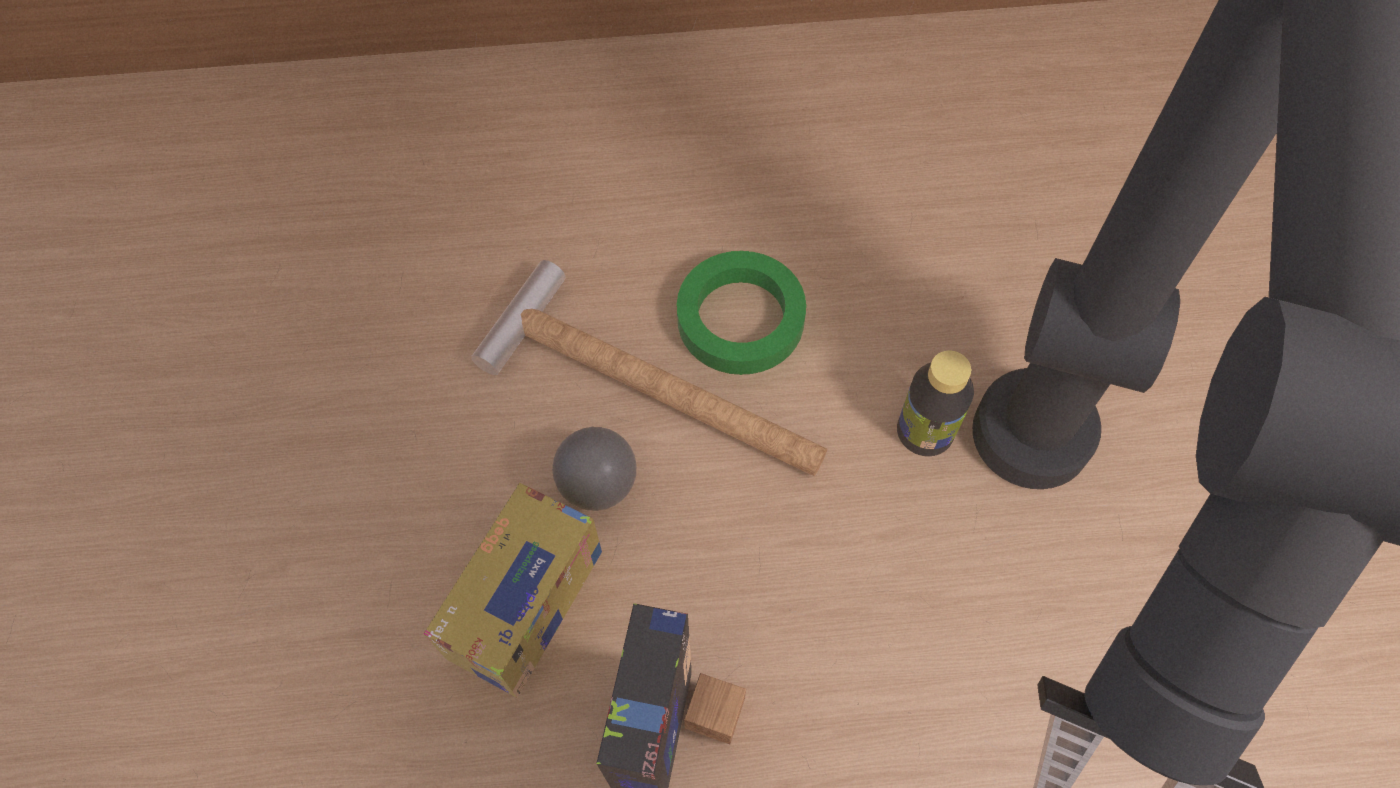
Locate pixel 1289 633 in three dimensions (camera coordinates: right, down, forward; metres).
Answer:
(0.215, 0.087, 0.400)

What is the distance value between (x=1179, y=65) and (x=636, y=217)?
1.874 feet

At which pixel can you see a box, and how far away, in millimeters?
(516,589), 785 millimeters

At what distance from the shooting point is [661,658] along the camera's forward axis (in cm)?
67.4

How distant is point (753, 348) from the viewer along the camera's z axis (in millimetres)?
933

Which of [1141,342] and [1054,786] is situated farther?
[1141,342]

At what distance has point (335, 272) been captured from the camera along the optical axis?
1000mm

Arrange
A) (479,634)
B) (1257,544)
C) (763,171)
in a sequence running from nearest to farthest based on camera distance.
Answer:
(1257,544), (479,634), (763,171)

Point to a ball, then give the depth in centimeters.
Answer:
[594, 468], 84.0 centimeters

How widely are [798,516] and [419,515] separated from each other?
30.7cm

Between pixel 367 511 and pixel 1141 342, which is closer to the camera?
pixel 1141 342

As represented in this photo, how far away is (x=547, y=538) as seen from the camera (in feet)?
2.632

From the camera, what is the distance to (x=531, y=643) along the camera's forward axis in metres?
0.797

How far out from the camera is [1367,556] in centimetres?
39.2

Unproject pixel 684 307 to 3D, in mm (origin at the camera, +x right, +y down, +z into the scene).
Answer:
(-13, -75, 952)

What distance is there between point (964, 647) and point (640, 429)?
1.025ft

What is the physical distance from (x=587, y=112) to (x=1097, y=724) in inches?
31.77

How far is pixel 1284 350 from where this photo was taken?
36.9cm

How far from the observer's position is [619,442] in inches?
33.79
